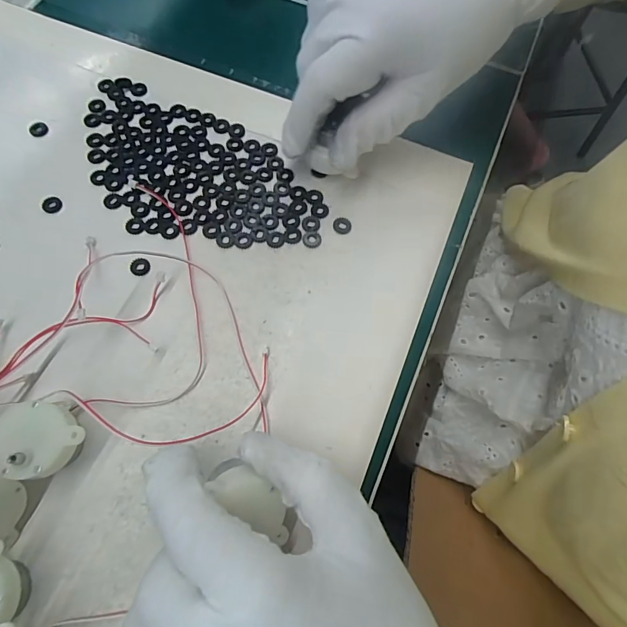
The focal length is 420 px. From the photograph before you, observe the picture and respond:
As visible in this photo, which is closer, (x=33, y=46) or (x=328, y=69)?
(x=328, y=69)

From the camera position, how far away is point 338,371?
21.8 centimetres

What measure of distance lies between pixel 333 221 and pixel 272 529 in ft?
0.541

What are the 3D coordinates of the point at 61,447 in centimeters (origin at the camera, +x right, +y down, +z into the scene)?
(-10.6, 5.6, 17.6)

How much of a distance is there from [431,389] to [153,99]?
12.25 inches

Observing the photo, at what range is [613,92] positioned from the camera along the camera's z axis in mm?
1033

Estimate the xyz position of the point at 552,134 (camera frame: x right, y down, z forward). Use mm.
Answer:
(634, -477, 1111)

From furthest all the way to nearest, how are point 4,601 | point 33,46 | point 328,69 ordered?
point 33,46
point 328,69
point 4,601

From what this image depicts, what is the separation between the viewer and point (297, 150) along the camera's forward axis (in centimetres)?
24.1

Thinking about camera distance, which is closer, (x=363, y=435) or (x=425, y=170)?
(x=363, y=435)

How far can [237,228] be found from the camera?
0.803 feet

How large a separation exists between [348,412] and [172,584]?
10.4cm

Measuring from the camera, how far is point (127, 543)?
0.614 feet

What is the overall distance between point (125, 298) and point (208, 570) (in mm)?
145

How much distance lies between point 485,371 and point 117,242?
0.280 m

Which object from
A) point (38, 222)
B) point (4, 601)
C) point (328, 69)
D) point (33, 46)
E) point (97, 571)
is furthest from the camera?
point (33, 46)

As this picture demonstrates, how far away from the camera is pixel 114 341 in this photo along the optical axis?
220 millimetres

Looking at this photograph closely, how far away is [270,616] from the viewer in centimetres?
13.2

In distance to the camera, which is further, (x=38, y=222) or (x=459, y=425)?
(x=459, y=425)

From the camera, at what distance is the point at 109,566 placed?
18.3 centimetres

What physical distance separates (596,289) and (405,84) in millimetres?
138

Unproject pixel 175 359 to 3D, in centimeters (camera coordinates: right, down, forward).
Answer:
(-7.1, 2.4, 21.7)

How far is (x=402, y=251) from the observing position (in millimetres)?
244
